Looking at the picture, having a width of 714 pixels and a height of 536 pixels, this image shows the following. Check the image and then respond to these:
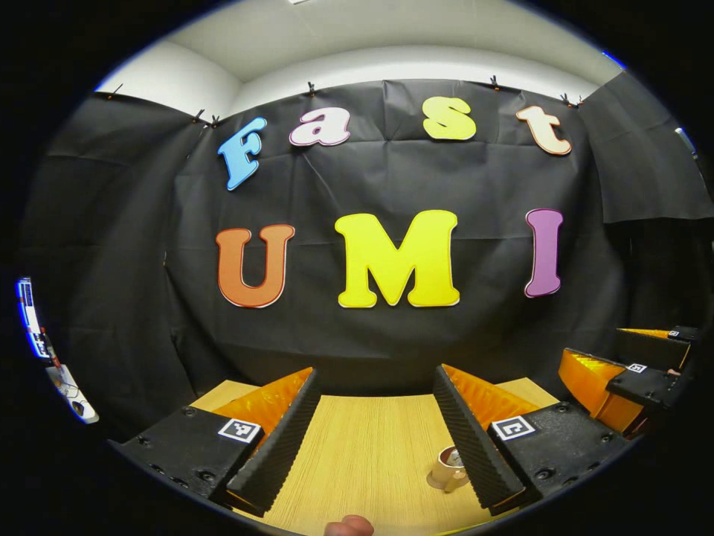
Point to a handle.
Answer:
(447, 469)

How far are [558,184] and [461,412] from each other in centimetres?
55.9

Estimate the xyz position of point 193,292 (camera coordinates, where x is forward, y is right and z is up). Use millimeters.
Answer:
(494, -413, -66)

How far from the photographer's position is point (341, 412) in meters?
0.375

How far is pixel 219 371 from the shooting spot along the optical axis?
1.661 feet

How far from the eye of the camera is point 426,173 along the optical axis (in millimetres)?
428

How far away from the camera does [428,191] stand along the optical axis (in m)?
0.430

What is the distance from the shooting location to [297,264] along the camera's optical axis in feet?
1.533

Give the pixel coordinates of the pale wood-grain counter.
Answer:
(359, 454)

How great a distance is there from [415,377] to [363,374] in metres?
0.110

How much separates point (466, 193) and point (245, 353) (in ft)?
2.075

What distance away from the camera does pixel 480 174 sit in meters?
0.410

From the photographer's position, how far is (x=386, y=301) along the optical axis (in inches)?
17.31

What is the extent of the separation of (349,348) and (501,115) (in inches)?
27.56

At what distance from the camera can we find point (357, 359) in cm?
45.4

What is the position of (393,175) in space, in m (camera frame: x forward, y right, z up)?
(0.438, 0.068, 0.210)
